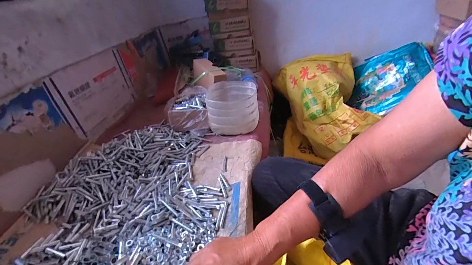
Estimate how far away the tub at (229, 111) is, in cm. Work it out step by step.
Edge pixels: (232, 80), (232, 135)
Physical span ≈ 17.1 cm
Span in the image = 135 − 80 = 55 px
Focal length ≈ 230 px
Distance from the camera = focal length × physical span ÷ span in the image = 230 × 17.1 ÷ 55 = 71.5 cm
